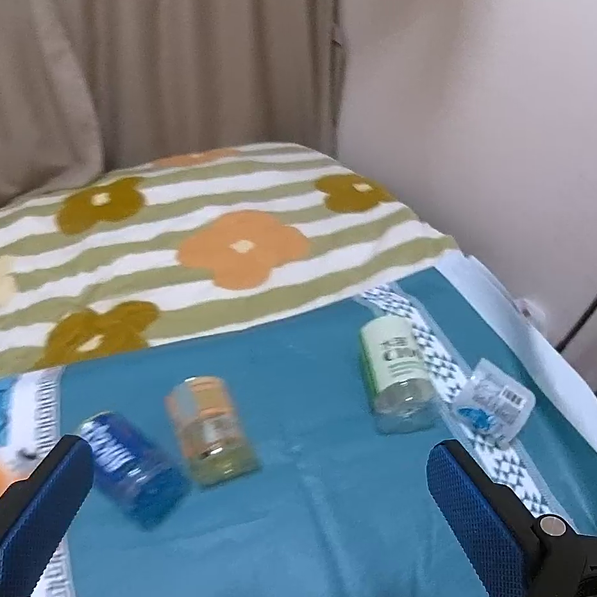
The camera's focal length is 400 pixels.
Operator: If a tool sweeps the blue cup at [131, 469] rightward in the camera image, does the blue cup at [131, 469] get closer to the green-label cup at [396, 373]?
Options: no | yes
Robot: yes
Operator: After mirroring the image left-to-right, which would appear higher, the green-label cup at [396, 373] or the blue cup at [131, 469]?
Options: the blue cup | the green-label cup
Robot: the green-label cup
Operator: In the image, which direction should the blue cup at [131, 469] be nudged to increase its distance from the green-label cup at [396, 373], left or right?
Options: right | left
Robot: left
